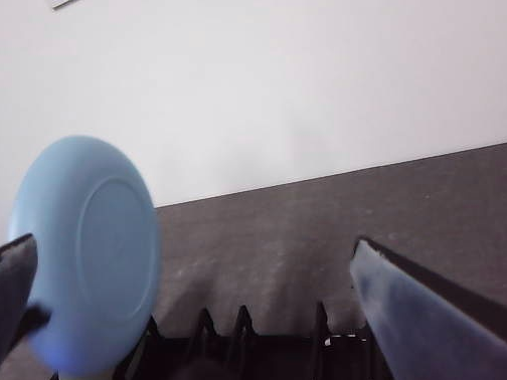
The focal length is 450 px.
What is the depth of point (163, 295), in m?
0.756
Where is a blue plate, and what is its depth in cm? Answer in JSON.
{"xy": [82, 200], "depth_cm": 34.3}
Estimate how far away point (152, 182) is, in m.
1.011
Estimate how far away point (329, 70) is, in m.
0.776
